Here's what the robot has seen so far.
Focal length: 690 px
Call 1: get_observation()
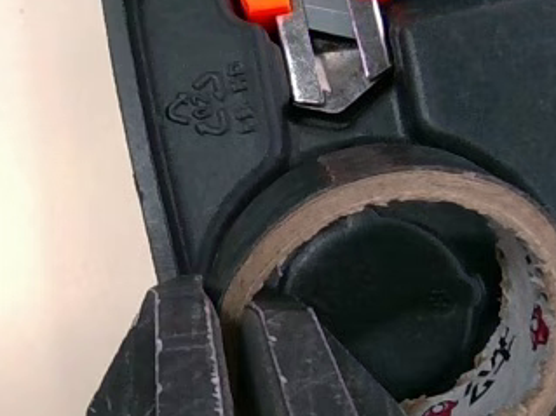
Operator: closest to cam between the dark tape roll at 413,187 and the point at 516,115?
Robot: The dark tape roll at 413,187
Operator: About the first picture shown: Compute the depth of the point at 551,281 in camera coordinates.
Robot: 3.7 inches
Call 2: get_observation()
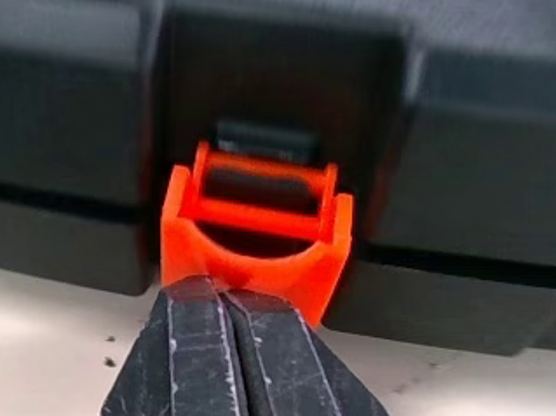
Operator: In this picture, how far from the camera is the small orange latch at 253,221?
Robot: 4.2 inches
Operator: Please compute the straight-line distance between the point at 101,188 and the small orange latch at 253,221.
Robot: 1.1 inches
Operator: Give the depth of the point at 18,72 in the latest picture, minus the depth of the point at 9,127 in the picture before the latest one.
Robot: -1.8 inches
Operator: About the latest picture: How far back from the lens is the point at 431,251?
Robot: 4.7 inches
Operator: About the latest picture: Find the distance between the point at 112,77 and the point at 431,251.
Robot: 2.3 inches
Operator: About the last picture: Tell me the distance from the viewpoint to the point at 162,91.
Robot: 4.2 inches
